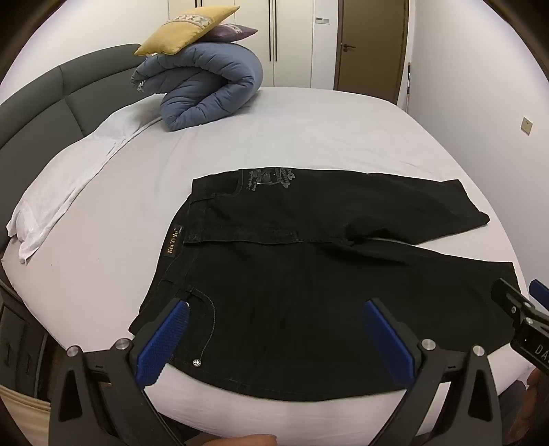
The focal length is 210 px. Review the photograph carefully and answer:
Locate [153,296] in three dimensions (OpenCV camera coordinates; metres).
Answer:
(-0.190, 0.095, 0.282)

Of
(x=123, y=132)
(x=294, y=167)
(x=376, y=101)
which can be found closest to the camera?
(x=294, y=167)

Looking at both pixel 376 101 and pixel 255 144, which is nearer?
pixel 255 144

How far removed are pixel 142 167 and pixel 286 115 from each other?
1.922 ft

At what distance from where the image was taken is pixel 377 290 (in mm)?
279

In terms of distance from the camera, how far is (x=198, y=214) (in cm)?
38.5

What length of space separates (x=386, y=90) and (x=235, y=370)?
10.225 feet

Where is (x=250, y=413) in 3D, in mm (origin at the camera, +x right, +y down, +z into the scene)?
(-29, 217, 189)

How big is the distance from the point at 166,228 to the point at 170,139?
0.51 metres

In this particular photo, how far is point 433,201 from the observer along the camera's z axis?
379 millimetres

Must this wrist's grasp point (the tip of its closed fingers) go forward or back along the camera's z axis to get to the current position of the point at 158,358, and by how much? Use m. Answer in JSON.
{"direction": "back", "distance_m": 0.064}

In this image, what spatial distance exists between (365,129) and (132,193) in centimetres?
82.6

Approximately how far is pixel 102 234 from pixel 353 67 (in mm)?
2888

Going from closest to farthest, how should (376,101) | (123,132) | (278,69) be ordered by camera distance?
(123,132)
(376,101)
(278,69)

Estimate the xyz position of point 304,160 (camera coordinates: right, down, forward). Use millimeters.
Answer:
(79, -199, 523)

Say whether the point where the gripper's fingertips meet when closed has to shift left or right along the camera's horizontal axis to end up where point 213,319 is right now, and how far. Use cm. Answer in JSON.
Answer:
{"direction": "left", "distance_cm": 8.3}

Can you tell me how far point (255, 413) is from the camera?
7.45 inches

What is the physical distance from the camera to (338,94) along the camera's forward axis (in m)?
1.09

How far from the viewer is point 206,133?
681 mm

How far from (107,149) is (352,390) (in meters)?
1.19

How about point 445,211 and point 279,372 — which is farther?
point 445,211

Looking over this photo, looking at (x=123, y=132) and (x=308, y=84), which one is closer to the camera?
(x=123, y=132)

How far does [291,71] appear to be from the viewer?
175.3 centimetres

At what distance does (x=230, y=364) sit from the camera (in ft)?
0.73

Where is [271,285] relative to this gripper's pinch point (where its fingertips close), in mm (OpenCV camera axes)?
(-3, 36, 166)

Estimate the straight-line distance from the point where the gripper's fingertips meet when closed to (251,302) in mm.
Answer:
164

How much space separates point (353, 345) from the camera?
0.23 metres
